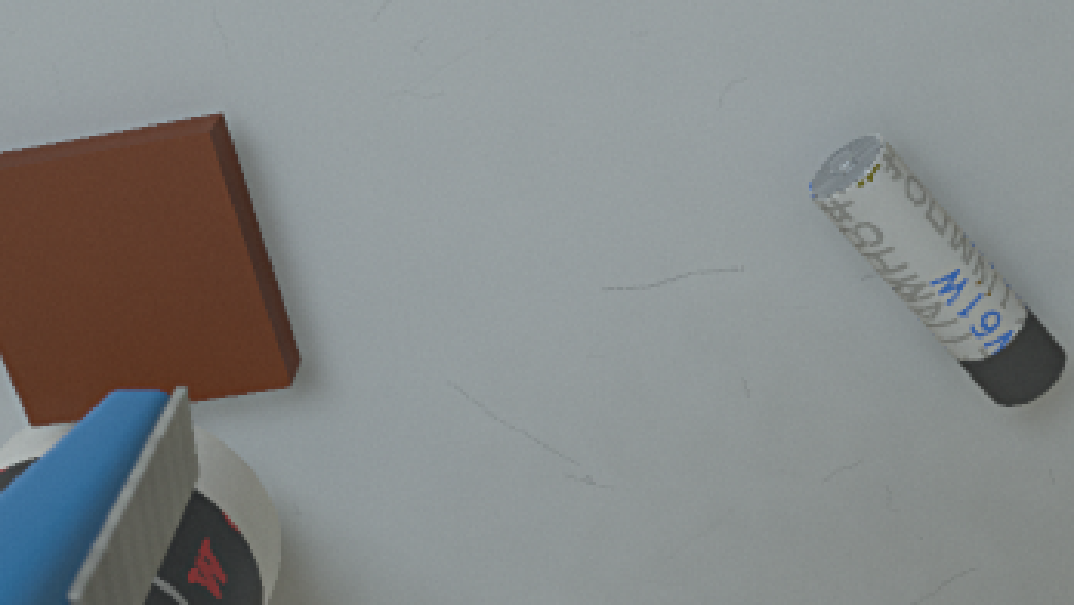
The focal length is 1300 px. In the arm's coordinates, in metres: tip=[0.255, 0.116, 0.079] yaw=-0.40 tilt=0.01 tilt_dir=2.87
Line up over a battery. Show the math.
Battery: at (936, 270)
Spot straight below the gripper: (636, 62)
Offset right in the image ≈ 0.046 m
Offset up in the image ≈ -0.028 m
Image right, in the arm's axes = (cos(yaw), sin(yaw)) = (cos(-0.40), sin(-0.40)) = (0.921, -0.389)
Image up, in the arm's axes = (-sin(yaw), cos(yaw)) = (0.389, 0.921)
Move = offset right × image right + offset up × image up = 0.046 × (0.921, -0.389) + (-0.028) × (0.389, 0.921) = (0.031, -0.044) m
Target = tip + move = (0.255, 0.116) + (0.031, -0.044) = (0.286, 0.072) m
Length of the move = √(0.031² + (-0.044)²) = 0.054 m
Lined up already (within 0.02 m)? 0.054 ≥ 0.02, so no
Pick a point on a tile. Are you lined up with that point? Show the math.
Tile: at (121, 267)
Spot straight below the gripper: (636, 62)
Offset right in the image ≈ -0.083 m
Offset up in the image ≈ -0.033 m
Image right, in the arm's axes = (cos(yaw), sin(yaw)) = (cos(-0.40), sin(-0.40)) = (0.921, -0.389)
Image up, in the arm's axes = (-sin(yaw), cos(yaw)) = (0.389, 0.921)
Move = offset right × image right + offset up × image up = -0.083 × (0.921, -0.389) + (-0.033) × (0.389, 0.921) = (-0.089, 0.002) m
Target = tip + move = (0.255, 0.116) + (-0.089, 0.002) = (0.166, 0.118) m
Length of the move = √((-0.089)² + 0.002²) = 0.089 m
Lined up (within 0.02 m)? 0.089 ≥ 0.02, so no
